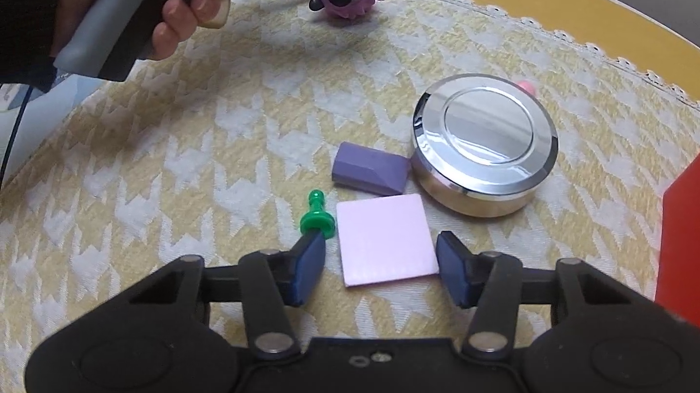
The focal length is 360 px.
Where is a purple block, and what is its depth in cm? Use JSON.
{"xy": [372, 168], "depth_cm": 18.1}
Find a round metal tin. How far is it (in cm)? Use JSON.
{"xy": [485, 143], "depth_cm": 16.9}
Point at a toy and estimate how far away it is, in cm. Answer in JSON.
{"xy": [346, 2], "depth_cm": 26.6}
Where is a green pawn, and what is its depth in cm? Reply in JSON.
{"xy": [317, 217], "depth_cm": 16.1}
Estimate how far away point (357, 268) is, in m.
0.154
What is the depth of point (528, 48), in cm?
28.6
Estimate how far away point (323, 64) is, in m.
0.255
